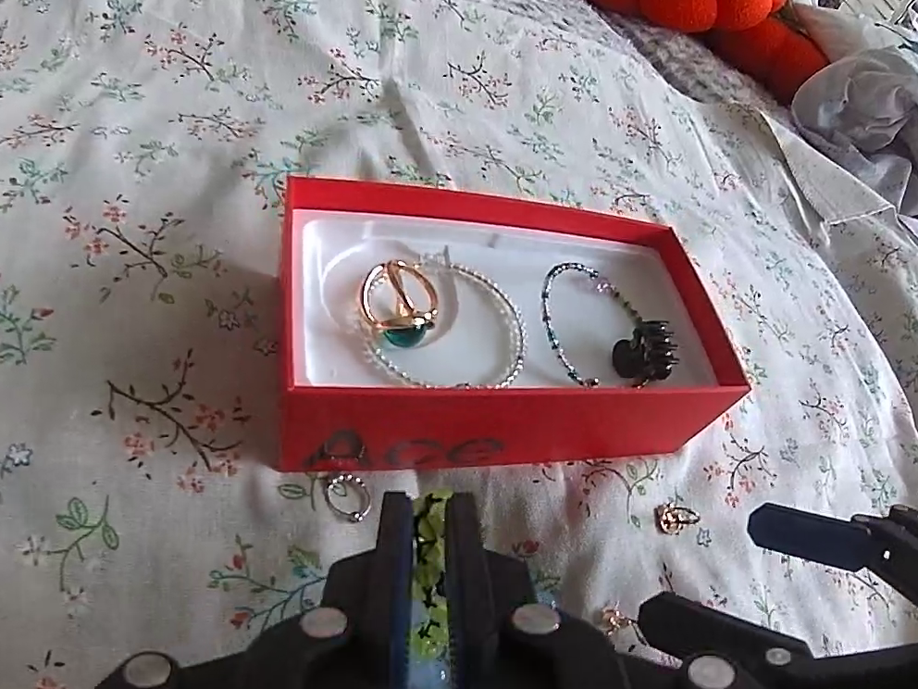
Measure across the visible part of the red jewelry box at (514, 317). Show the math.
Real size ≈ 10.6 cm
Edge pixels: (511, 463), (517, 199)
Size in pixels = √((517 − 511)² + (463 − 199)²) = 264 px
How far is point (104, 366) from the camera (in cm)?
18.3
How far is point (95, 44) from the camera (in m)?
0.306
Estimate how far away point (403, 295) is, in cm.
18.5
